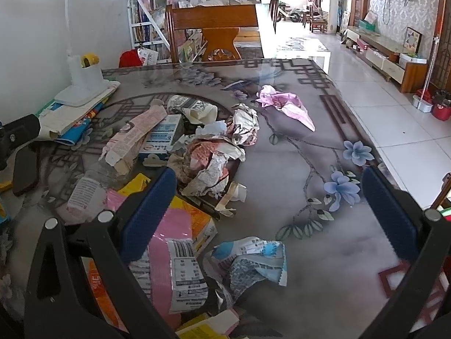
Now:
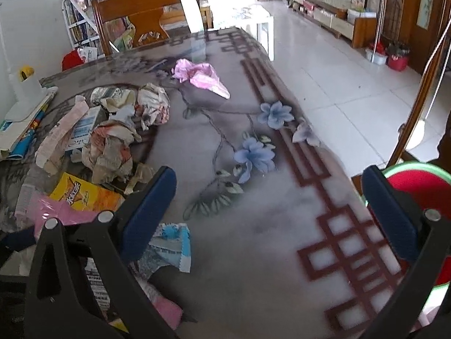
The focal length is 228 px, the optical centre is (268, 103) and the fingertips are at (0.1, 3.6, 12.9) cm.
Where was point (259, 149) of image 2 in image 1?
[346, 183]
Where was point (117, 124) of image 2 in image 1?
[224, 141]
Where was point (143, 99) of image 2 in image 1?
[239, 118]
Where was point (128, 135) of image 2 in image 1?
[234, 154]
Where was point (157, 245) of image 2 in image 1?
[256, 261]
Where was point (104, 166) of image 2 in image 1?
[202, 180]
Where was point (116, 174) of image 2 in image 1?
[210, 190]
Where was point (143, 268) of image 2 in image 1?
[235, 283]
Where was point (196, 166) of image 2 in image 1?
[287, 191]
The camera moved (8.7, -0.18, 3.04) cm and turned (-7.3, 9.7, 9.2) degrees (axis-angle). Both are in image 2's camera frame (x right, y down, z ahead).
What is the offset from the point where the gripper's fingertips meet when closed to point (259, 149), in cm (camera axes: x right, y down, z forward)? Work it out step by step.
Same point in image 1: (346, 183)
Lens distortion: too large to triangulate
Depth by eye ≈ 30.4 cm
Right of the camera ≈ -1.2 cm
Down from the camera ≈ 6.3 cm
Offset = (right, down, depth) − fingertips = (-1.2, 6.3, 30.4) − (0.1, 3.6, 12.9) = (-1.3, 2.7, 17.5) cm
If I closed now, would that point be between the fingertips? no
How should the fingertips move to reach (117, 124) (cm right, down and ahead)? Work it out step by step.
Same point in image 1: (224, 141)
Lens distortion: too large to triangulate
Depth by eye ≈ 22.4 cm
Right of the camera ≈ -17.8 cm
Down from the camera ≈ 2.5 cm
Offset = (right, down, depth) − fingertips = (-17.8, 2.5, 22.4) − (0.1, 3.6, 12.9) = (-17.9, -1.1, 9.5) cm
If I closed now, would that point be between the fingertips? no
